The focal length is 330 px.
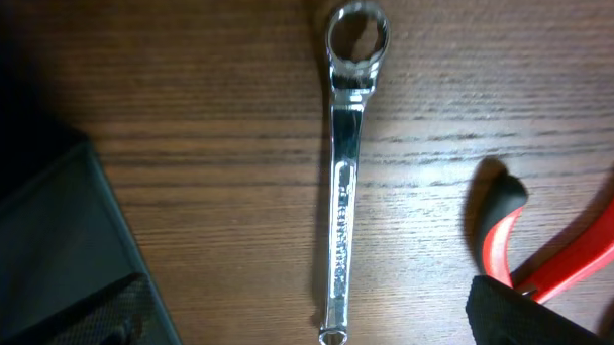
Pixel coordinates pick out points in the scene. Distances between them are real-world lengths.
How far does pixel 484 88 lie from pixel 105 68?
0.123 m

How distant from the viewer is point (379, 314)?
0.175m

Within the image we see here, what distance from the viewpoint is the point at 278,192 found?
0.425 feet

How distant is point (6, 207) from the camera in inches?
3.27

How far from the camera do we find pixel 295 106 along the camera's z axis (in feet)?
0.364

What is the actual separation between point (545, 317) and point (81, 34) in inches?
5.52

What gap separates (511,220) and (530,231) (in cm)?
3.3

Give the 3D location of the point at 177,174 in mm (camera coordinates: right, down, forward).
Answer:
(-49, 1, 124)

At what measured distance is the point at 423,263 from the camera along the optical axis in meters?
0.155

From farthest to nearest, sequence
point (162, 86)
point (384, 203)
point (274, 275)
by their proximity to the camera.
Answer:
point (274, 275) → point (384, 203) → point (162, 86)

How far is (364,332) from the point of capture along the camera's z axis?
18.4 cm

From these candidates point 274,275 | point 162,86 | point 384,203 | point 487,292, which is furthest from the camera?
point 274,275

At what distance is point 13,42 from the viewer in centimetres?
9.8

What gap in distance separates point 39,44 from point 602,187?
0.210 metres

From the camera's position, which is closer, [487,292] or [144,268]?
[487,292]

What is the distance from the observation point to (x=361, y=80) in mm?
97

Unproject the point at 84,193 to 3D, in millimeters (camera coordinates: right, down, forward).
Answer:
(-76, 7, 112)

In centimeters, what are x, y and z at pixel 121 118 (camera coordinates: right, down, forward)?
(-6.3, -1.8, 11.1)

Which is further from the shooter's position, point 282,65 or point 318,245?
point 318,245

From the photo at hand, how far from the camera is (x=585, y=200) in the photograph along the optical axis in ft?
0.449

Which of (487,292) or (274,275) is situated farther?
(274,275)

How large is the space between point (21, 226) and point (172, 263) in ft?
0.227

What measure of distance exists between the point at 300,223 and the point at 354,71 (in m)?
0.070
